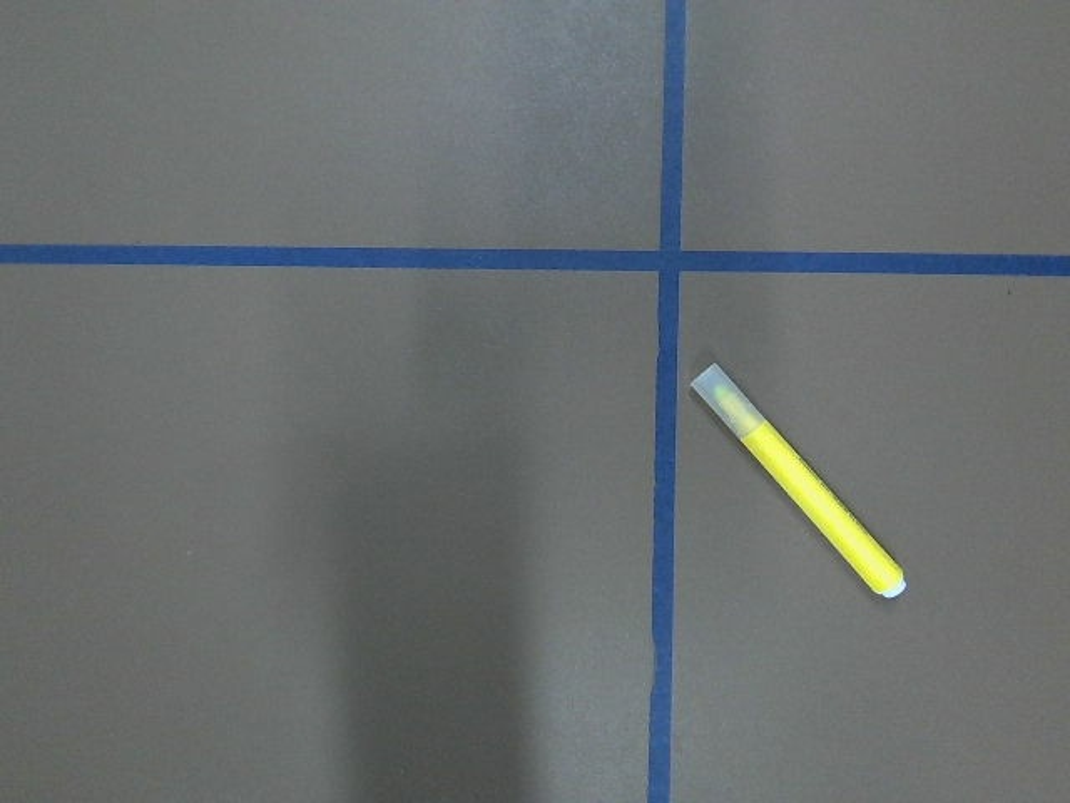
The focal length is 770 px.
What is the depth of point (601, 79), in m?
0.38
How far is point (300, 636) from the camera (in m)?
0.38
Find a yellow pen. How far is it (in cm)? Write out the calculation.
Pixel: (719, 392)
Edges: (702, 372), (899, 593)
Size in pixels = √((899 − 702)² + (593 − 372)²) = 296 px
Physical size ≈ 13.3 cm
Depth = focal length × physical size ÷ size in pixels = 770 × 13.3 ÷ 296 = 34.6 cm
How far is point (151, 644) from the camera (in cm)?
37.9
